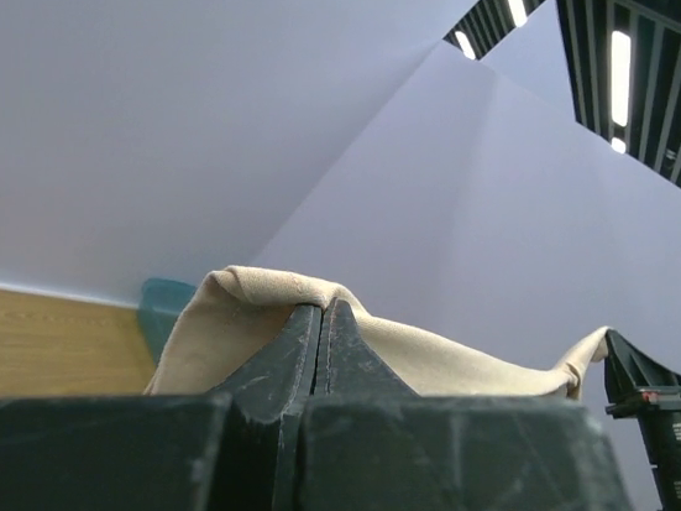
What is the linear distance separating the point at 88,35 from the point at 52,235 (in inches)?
15.02

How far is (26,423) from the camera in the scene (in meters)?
0.03

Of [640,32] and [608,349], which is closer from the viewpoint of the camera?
[608,349]

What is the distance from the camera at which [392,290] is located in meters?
1.09

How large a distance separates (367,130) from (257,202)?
1.061 feet

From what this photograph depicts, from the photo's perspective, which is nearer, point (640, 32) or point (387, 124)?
point (387, 124)

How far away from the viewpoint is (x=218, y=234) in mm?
1146

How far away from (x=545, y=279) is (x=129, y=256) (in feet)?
2.82

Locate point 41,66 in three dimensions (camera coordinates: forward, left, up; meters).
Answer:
(0.689, 0.430, 0.272)

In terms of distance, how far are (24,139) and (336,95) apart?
0.59 meters

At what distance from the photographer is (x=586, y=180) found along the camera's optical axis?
3.083ft

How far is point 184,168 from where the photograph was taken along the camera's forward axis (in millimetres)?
960

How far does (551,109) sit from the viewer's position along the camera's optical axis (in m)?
1.00

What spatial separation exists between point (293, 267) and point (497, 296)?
1.653 ft

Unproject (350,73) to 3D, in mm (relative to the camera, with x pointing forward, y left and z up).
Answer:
(1030, -21, 388)

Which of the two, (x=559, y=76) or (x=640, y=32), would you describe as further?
(x=640, y=32)

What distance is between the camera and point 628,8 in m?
3.14

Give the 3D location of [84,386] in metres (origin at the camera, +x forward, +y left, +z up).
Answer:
(0.837, 0.444, -0.227)

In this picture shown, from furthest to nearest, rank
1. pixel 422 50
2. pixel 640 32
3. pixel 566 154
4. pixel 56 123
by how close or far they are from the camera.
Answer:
pixel 640 32
pixel 422 50
pixel 566 154
pixel 56 123

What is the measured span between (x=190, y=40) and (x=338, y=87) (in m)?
0.35

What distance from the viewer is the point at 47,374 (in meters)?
0.80

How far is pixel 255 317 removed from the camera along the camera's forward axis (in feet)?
0.55

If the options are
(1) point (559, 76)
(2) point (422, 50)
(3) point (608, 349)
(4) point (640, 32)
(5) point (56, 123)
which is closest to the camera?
(3) point (608, 349)
